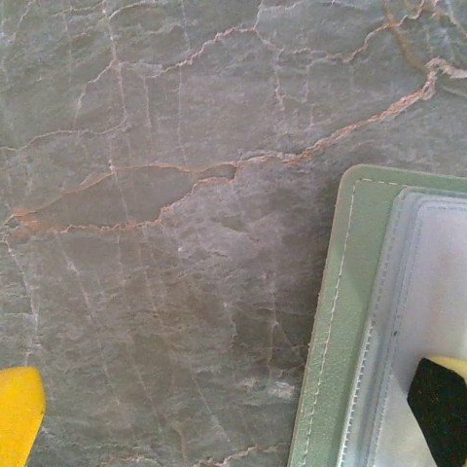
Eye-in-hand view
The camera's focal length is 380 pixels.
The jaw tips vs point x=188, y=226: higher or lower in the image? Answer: The jaw tips are lower in the image.
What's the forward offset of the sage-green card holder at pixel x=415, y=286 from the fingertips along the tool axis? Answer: Around 0.8 centimetres forward.
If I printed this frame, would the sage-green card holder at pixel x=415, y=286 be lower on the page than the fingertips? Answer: No.
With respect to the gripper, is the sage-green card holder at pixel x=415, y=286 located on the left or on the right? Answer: It's right for the sage-green card holder at pixel x=415, y=286.
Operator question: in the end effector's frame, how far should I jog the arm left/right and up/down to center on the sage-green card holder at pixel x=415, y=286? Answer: The in-plane displacement from the gripper axis to the sage-green card holder at pixel x=415, y=286 amounts to 4.4 centimetres right and 2.1 centimetres up.
